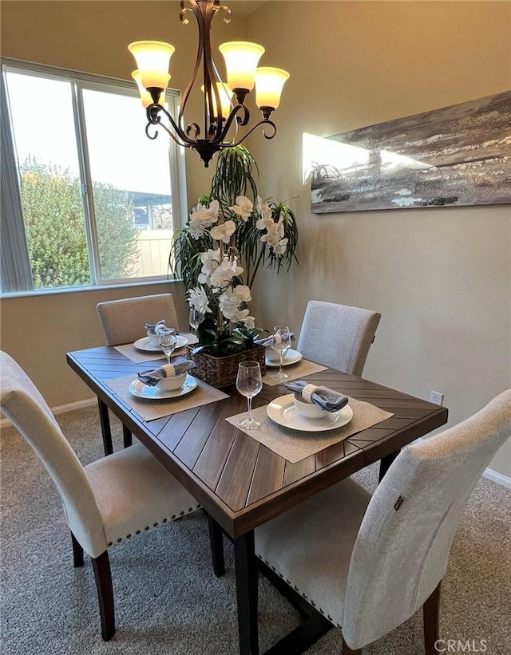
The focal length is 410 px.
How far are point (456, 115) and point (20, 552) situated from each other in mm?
2907

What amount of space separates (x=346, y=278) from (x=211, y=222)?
5.22 feet

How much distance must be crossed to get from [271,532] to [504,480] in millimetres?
1582

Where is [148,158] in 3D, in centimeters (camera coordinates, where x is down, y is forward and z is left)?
(-138, 334, 88)

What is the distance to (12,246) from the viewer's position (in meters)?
2.79

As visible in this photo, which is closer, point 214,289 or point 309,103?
point 214,289

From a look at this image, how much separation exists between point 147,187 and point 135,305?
1421 millimetres

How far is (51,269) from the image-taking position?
3004 mm

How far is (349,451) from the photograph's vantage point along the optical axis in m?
1.14

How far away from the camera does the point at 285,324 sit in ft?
11.5

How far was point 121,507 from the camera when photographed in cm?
136

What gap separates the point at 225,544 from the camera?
71.2 inches

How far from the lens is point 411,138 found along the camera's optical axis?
2.28 meters

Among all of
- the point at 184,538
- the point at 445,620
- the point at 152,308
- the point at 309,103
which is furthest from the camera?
the point at 309,103

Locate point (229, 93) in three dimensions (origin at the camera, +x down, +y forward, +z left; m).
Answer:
(-1.24, 2.16, 0.14)

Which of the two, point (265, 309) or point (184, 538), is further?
point (265, 309)

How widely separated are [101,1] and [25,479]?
3146 millimetres

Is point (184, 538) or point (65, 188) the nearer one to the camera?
point (184, 538)

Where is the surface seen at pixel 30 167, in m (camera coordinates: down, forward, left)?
(-1.11, 2.82, 1.55)

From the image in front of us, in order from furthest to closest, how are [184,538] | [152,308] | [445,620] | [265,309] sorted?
[265,309], [152,308], [184,538], [445,620]

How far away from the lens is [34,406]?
1095mm

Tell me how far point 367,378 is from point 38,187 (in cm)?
266

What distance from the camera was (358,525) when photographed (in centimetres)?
122
